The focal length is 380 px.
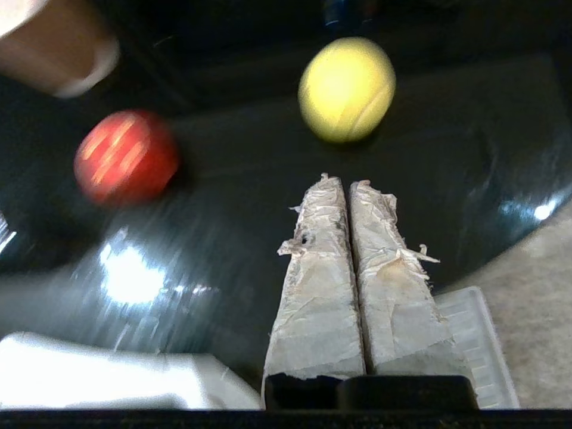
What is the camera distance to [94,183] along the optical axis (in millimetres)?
294

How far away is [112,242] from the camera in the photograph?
33.3cm

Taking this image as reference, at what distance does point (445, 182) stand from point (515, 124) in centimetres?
8.0

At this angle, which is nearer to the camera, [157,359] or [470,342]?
[157,359]

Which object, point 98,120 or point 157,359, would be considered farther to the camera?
point 98,120

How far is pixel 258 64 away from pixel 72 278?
245 mm

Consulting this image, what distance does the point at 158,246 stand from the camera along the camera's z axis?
12.91 inches

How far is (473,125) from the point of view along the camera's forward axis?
315 mm

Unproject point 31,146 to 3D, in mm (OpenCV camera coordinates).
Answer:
(-231, -62, 362)

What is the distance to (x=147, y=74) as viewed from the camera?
36.1 centimetres

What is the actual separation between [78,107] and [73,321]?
191 millimetres

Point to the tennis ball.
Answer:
(345, 89)

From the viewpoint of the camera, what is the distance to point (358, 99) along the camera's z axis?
10.74 inches

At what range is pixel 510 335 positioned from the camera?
667mm

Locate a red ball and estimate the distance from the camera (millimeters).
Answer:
(125, 156), 293 millimeters

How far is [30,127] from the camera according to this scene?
367mm

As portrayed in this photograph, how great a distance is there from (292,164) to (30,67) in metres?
0.221

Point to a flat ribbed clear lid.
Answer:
(478, 351)

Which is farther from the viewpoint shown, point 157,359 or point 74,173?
point 74,173

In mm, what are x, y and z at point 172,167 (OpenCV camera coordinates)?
(-95, -40, 329)
